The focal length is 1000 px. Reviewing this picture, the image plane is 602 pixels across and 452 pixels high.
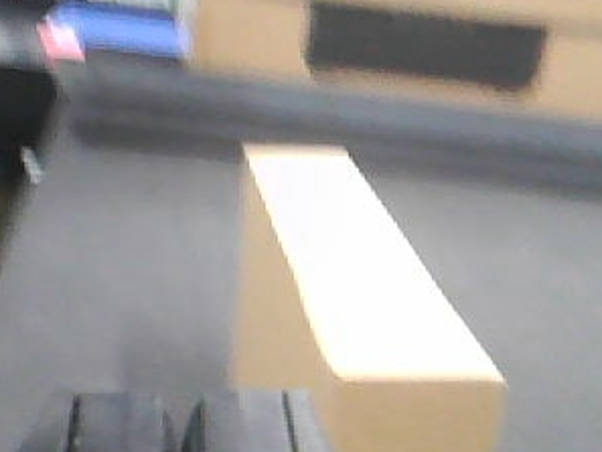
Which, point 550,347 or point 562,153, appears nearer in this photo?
point 550,347

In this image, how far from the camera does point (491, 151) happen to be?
1.08 meters

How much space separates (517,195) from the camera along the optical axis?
3.481ft

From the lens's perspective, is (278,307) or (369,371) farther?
(278,307)

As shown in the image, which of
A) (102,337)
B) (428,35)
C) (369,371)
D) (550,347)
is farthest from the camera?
(428,35)

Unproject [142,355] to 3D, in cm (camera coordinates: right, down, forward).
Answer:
(-9.7, 8.0, 61.7)

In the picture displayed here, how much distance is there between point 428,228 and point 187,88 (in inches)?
11.16

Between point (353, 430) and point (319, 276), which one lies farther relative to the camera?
point (319, 276)

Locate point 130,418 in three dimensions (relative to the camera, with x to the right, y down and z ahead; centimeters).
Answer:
(-1.7, 2.0, 10.2)

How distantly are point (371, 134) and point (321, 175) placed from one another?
553mm

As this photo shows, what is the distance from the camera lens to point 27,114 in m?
1.39

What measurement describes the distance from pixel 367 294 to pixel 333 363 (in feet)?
0.18

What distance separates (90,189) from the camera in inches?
35.11

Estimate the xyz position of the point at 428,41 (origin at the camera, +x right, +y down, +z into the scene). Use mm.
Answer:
(131, -192, 1064)

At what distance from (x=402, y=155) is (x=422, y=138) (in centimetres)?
2.6

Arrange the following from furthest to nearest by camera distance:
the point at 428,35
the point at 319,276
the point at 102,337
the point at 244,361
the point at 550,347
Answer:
the point at 428,35
the point at 550,347
the point at 102,337
the point at 244,361
the point at 319,276

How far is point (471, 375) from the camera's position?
1.088 ft

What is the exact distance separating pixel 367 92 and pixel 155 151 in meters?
0.23

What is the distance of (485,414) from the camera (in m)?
0.34

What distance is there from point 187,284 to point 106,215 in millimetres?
144

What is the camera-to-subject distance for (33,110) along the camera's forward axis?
1382 mm

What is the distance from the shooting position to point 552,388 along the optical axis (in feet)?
2.21

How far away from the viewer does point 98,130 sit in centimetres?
103.4
